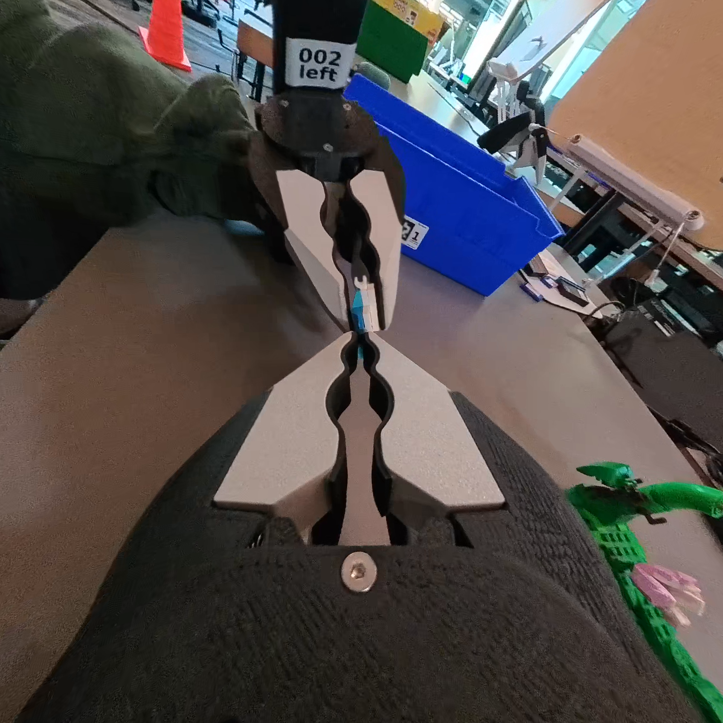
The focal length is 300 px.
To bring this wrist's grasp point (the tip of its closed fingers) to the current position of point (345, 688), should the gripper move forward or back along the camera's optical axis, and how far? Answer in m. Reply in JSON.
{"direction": "back", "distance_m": 0.114}

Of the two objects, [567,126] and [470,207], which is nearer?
[470,207]

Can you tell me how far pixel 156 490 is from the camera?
13.2 cm

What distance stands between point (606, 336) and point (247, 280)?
1.968 ft

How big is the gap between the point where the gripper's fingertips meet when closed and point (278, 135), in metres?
0.128

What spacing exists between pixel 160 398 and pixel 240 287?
0.103 m

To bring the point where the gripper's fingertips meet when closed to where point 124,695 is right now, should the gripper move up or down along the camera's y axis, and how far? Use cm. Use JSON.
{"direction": "down", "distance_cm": 5.6}

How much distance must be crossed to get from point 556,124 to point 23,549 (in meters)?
0.718

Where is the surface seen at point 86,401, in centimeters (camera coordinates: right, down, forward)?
(-12.8, 1.9, 14.1)

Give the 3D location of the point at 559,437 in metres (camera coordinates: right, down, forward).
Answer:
(0.177, 0.068, 0.271)

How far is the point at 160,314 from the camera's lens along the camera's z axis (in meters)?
0.185

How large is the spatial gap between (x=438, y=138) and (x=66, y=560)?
55.1cm

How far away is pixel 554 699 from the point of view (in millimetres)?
38

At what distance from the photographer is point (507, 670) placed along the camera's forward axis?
0.132 feet

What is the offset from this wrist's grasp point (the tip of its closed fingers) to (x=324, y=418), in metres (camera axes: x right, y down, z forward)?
(-0.010, 0.030, -0.067)

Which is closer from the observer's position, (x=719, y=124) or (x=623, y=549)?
(x=623, y=549)

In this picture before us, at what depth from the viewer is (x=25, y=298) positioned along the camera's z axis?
23.8 centimetres

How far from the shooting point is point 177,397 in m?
0.160

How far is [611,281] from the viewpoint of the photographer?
2122 millimetres

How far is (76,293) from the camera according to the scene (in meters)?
0.172

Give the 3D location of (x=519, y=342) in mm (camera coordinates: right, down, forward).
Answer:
(183, -23, 352)

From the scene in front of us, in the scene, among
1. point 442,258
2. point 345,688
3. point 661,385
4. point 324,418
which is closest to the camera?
point 345,688

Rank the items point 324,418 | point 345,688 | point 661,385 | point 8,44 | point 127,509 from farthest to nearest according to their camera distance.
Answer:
point 661,385 > point 8,44 > point 127,509 > point 324,418 > point 345,688

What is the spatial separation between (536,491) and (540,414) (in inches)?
9.84

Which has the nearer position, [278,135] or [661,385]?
[278,135]

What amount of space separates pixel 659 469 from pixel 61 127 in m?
0.556

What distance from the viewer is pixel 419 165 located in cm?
28.6
